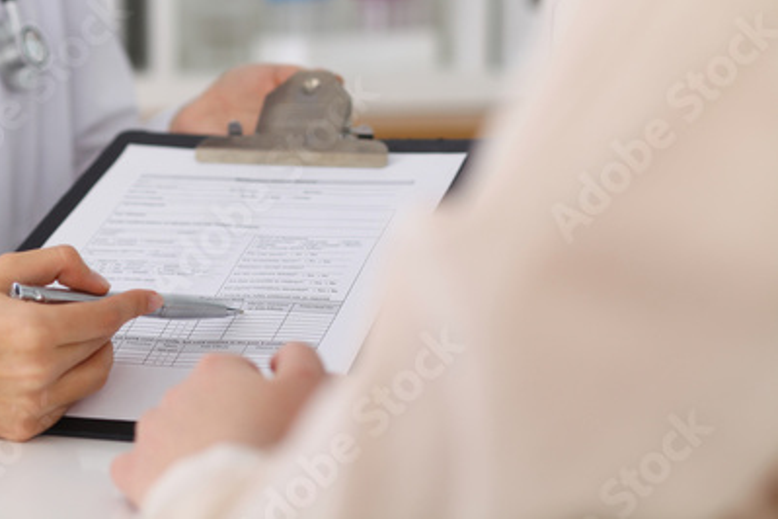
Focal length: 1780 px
The estimated depth of the stethoscope chest piece from the camera is 1.241 m.
The distance of the paper form at column 240, row 258 from the metal clipboard clip at column 301, row 129 is about 0.135 m.
